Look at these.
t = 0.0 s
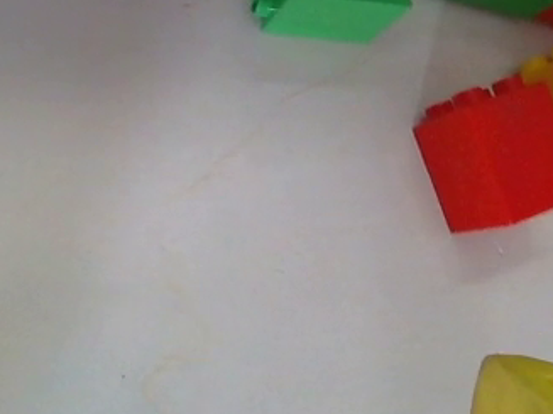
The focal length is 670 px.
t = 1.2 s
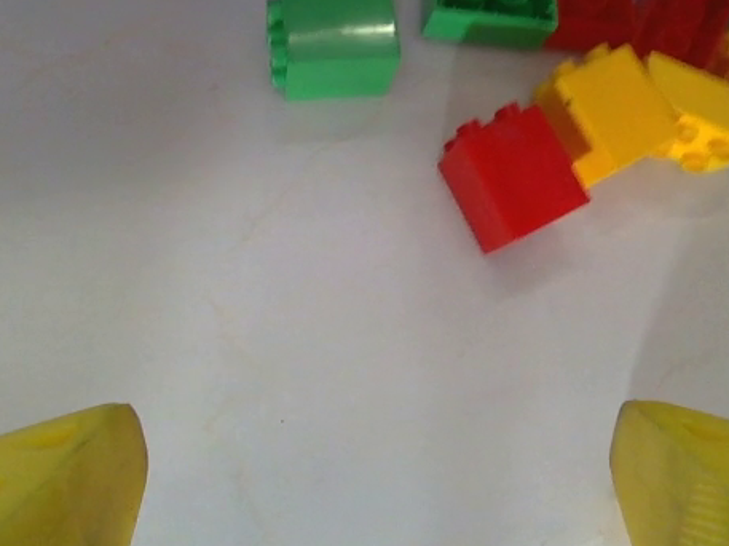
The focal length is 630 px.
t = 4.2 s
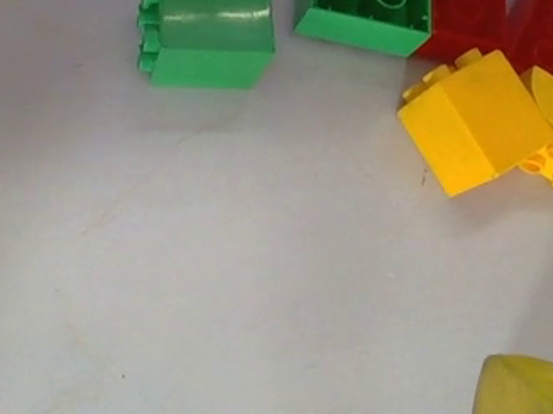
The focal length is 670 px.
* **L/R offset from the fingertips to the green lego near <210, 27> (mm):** left: 4
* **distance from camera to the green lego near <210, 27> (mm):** 217
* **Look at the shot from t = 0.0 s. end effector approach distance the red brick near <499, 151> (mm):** 109
